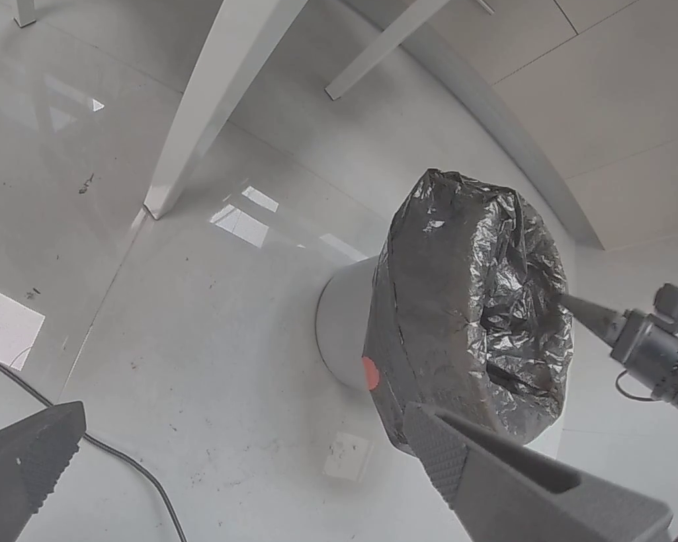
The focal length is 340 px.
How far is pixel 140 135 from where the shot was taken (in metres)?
0.346

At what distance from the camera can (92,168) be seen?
0.307m

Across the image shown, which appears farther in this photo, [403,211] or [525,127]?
[525,127]

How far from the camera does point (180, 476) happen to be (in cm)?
33.1

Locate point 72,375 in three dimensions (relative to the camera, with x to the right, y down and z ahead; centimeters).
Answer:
(-26.5, 11.6, 27.4)

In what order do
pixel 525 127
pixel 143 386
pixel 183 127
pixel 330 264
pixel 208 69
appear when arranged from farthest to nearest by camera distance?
pixel 525 127 > pixel 330 264 > pixel 143 386 > pixel 183 127 > pixel 208 69

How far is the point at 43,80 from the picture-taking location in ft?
0.889

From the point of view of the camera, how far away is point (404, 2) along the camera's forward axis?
57.2 centimetres

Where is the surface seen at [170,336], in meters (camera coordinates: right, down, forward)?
(-0.183, 0.076, 0.346)

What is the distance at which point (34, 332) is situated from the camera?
255 millimetres

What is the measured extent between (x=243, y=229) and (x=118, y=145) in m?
0.187

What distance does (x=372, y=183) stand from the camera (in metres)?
0.574

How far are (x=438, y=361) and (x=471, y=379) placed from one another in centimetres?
2.8

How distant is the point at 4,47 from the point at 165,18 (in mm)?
237

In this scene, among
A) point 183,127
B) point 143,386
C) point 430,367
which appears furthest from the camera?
point 143,386

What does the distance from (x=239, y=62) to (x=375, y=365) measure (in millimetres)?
275

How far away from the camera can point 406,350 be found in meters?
0.291

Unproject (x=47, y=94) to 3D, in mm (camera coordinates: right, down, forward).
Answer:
(-333, -213, 275)

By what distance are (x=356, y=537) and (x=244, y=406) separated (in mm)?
307

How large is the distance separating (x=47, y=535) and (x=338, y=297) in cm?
44.3

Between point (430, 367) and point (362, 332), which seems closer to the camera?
point (430, 367)

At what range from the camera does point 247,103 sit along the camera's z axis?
44.6cm

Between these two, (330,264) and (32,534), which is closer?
(32,534)
